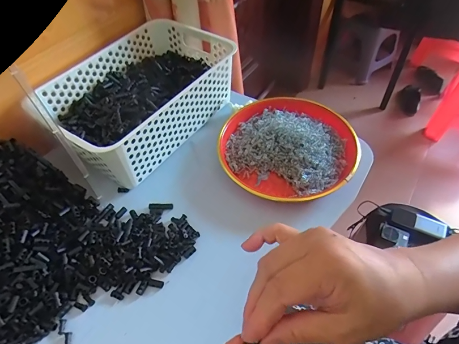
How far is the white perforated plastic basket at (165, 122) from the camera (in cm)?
54.6
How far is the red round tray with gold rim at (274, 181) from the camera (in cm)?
51.2
